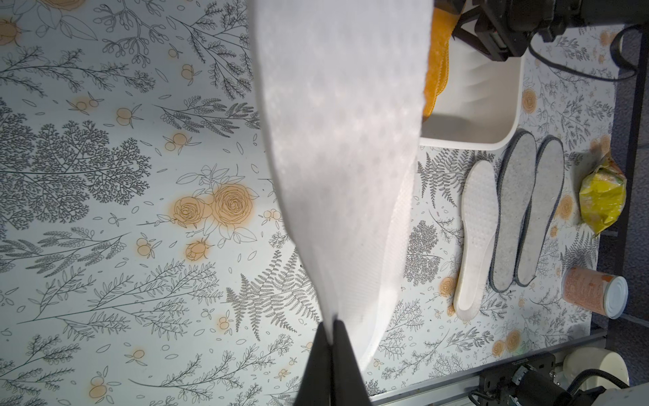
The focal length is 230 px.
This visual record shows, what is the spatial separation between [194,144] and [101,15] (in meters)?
0.123

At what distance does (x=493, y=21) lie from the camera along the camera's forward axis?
0.205 meters

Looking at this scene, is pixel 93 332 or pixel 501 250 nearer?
pixel 93 332

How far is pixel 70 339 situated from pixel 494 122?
515 mm

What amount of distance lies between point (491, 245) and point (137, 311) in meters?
0.487

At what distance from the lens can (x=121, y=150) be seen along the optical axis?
21.2 cm

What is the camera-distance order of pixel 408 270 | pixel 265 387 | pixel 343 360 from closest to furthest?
1. pixel 343 360
2. pixel 265 387
3. pixel 408 270

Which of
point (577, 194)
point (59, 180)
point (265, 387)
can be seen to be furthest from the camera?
point (577, 194)

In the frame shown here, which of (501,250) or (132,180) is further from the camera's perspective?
(501,250)

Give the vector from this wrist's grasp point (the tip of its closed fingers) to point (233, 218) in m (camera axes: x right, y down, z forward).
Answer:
(-0.102, -0.033, 0.153)

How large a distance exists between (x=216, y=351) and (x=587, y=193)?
668 millimetres

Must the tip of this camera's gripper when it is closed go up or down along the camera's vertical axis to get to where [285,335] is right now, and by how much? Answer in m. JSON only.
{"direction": "down", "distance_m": 0.101}

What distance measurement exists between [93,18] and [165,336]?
0.285 metres

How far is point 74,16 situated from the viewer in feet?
0.642

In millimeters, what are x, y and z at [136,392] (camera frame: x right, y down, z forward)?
(-193, 180, 229)

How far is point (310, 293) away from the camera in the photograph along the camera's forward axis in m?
0.284

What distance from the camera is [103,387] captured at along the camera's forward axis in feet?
0.720

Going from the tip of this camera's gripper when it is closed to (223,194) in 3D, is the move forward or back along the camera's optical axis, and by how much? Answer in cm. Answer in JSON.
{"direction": "forward", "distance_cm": 14.8}

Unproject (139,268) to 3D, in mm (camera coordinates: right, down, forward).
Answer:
(-184, 61, 223)

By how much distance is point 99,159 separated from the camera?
0.207m

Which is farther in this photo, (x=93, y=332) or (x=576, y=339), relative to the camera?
(x=576, y=339)

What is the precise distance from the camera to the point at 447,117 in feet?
1.085

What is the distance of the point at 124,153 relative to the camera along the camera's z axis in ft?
0.699

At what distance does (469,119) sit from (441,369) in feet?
1.207

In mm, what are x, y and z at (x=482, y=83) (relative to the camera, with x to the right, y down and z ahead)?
(219, -156, 321)

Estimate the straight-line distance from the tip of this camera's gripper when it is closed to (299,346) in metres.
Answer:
0.225

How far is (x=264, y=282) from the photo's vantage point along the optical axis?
264mm
